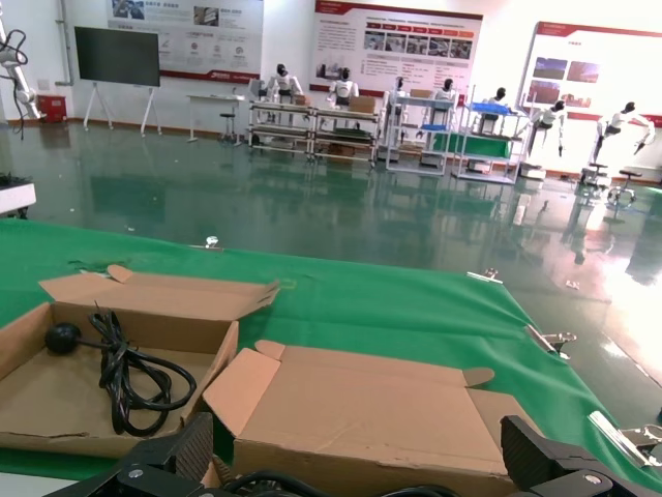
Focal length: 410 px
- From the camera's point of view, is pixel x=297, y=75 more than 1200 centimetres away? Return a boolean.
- false
